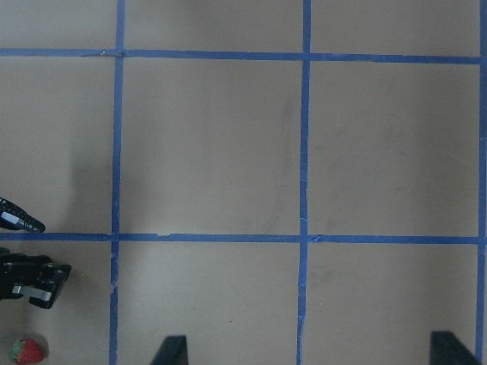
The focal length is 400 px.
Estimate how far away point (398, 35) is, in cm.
52.3
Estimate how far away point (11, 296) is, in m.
0.434
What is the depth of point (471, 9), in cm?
52.5
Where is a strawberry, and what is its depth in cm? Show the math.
Location: (26, 352)
Opposite edges: (26, 338), (26, 364)
Span in the image = 364 − 338 = 26 px
Physical span ≈ 3.1 cm
Depth = focal length × physical span ÷ span in the image = 400 × 3.1 ÷ 26 = 47.7 cm
